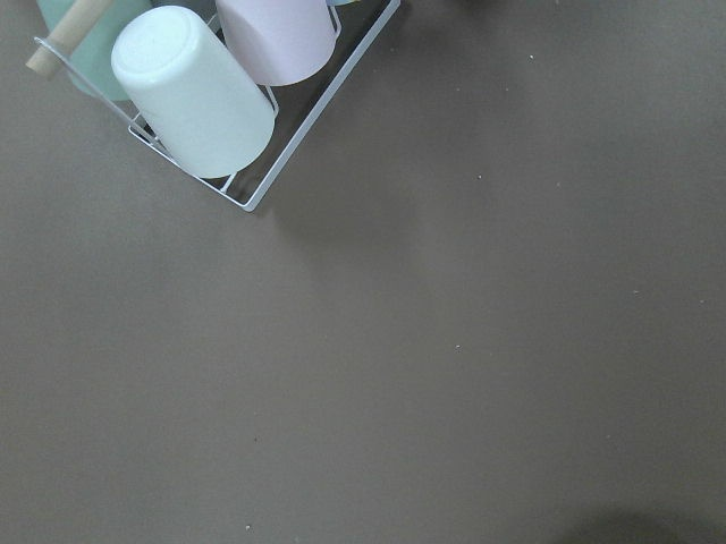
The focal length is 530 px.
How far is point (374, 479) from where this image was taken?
383mm

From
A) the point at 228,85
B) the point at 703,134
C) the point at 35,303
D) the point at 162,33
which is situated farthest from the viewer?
the point at 35,303

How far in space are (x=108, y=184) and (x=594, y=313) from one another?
16.12 inches

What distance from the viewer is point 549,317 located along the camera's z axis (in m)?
0.389

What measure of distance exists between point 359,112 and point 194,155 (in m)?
0.161

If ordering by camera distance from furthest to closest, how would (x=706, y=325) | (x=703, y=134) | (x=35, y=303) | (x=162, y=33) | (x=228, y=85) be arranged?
(x=35, y=303) > (x=703, y=134) > (x=706, y=325) > (x=228, y=85) > (x=162, y=33)

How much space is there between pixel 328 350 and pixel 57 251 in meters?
0.251

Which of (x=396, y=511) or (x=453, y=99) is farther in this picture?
(x=453, y=99)

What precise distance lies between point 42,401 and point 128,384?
75 millimetres

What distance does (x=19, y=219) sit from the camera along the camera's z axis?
0.460 metres

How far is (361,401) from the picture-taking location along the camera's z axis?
15.53 inches

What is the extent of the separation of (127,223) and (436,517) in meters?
0.338

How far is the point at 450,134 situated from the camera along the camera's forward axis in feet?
1.394

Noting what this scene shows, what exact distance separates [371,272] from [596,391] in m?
0.184

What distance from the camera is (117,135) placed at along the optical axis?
0.463 metres

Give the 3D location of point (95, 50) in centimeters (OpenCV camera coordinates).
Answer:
(-16.4, -13.8, 32.2)

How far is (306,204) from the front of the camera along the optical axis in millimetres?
429

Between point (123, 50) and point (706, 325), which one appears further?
point (706, 325)

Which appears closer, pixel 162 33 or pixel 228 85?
pixel 162 33

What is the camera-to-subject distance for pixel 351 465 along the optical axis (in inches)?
15.23

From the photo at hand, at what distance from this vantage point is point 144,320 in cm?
42.8

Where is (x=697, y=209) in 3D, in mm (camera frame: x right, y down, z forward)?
(247, -49, 390)

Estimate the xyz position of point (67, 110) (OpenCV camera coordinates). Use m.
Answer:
(-0.267, -0.149, 0.474)
